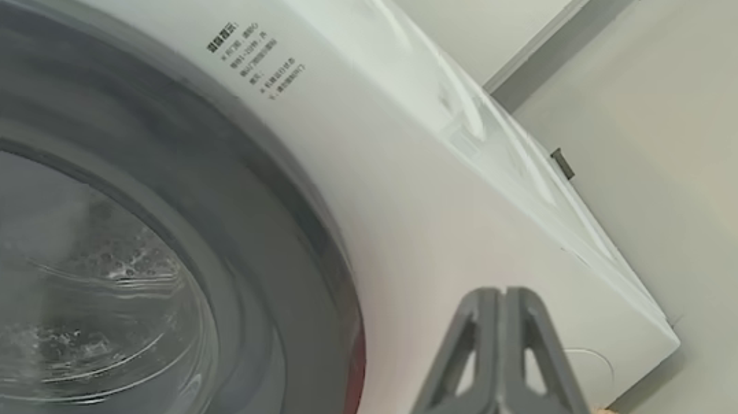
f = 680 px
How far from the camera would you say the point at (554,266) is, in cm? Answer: 49.3 cm
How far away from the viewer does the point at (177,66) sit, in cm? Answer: 40.0 cm
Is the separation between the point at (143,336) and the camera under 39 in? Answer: Yes
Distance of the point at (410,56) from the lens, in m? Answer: 0.634 m
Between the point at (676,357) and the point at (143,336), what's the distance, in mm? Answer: 447 mm
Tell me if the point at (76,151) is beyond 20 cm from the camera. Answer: Yes
